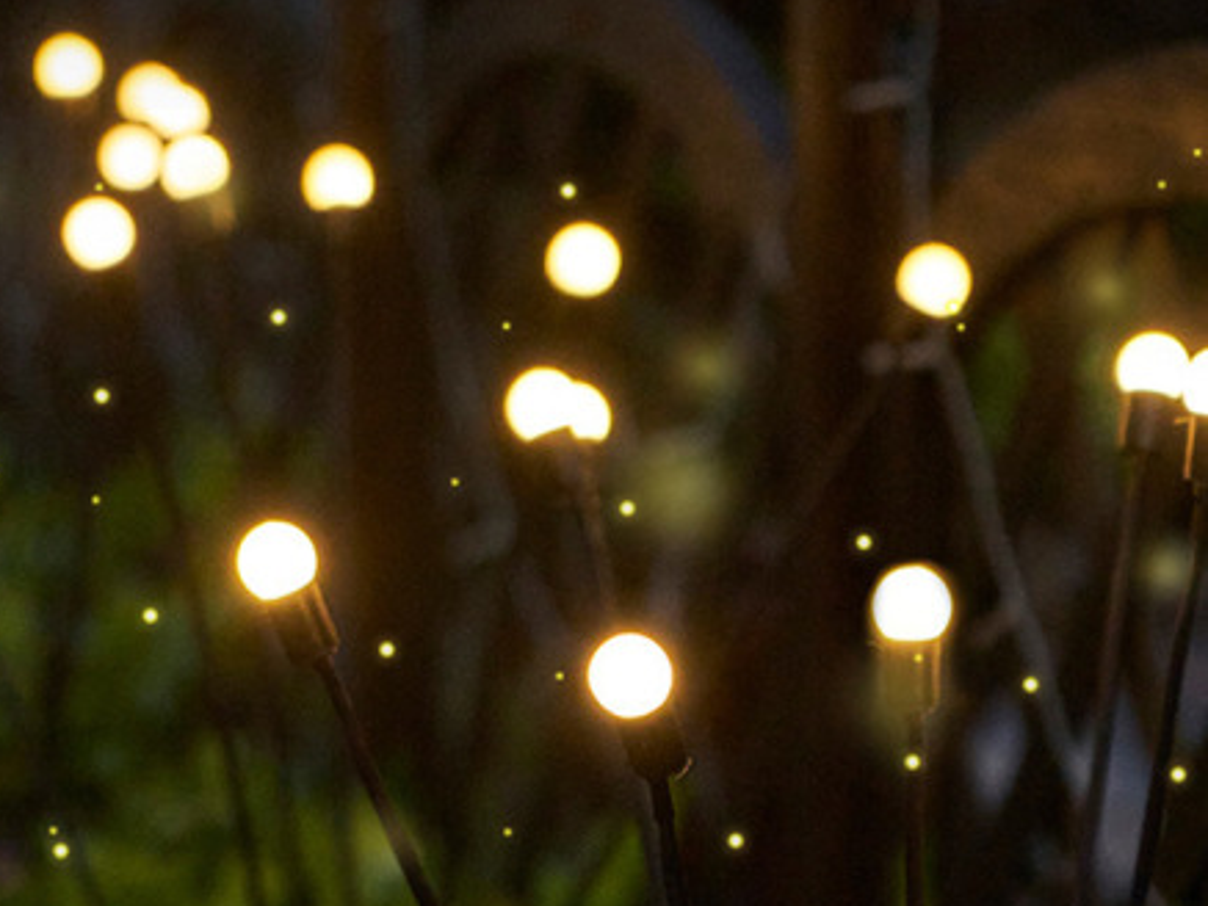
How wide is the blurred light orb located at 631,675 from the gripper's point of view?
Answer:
around 19 mm
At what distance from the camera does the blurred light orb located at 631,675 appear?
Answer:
around 554 mm
